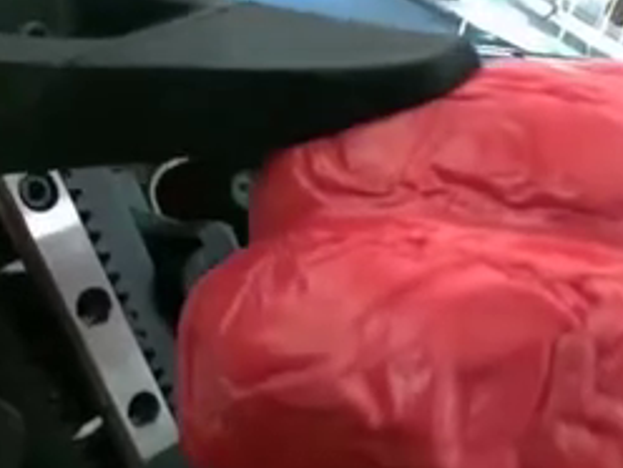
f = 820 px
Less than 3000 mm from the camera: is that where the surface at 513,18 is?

no

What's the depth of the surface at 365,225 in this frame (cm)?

About 7.6 cm from the camera.

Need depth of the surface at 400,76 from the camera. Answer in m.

It's roughly 0.077 m from the lens.

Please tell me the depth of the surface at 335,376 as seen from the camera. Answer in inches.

2.6 in from the camera.

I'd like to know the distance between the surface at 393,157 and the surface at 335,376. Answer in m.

I get 0.023 m.

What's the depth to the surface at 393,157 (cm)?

Its depth is about 7.8 cm.

